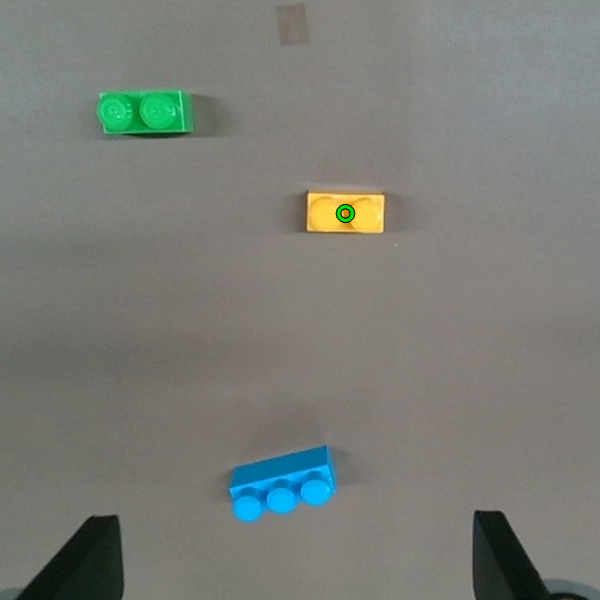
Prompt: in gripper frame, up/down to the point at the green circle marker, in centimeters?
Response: 10.4 up

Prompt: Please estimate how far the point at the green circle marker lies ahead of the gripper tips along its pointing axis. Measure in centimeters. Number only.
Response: 34.7

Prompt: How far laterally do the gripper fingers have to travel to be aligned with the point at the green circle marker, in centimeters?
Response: 1.6 to the right

